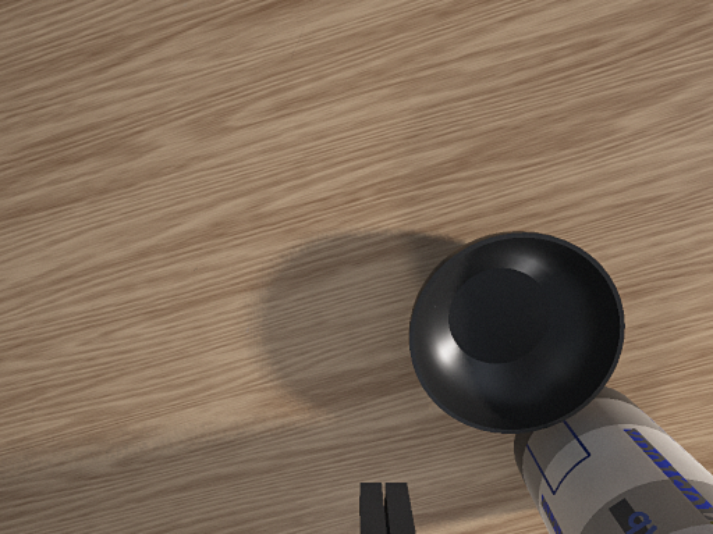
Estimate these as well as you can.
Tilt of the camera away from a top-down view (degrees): 13
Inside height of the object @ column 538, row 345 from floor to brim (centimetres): 2.8
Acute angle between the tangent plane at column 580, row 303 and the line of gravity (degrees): 47
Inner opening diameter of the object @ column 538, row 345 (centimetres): 8.7
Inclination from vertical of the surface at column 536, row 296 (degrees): 90
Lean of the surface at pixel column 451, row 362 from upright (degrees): 55
